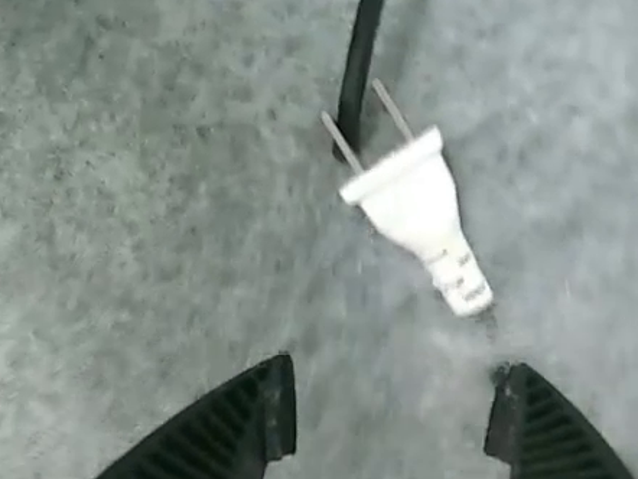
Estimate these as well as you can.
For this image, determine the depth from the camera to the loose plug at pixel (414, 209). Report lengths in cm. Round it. 14 cm.
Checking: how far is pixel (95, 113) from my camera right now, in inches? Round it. 6 in.
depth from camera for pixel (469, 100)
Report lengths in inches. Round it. 6 in.
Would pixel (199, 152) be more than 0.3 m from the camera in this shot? No.
